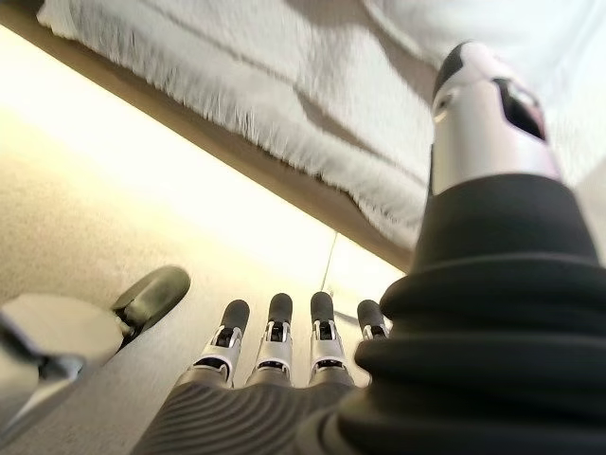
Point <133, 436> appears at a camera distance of 41.4 cm.
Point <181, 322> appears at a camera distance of 44.4 cm.
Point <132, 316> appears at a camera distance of 39.1 cm.
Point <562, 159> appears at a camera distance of 38.2 cm.
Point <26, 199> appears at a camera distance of 36.8 cm.
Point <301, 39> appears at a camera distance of 27.5 cm.
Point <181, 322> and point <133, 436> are 16.4 cm apart.
